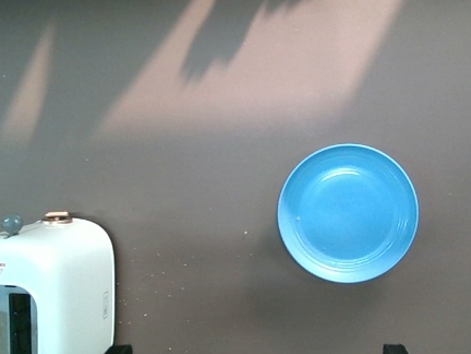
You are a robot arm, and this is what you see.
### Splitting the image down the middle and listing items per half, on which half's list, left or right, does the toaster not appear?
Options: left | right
right

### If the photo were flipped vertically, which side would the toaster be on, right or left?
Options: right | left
left

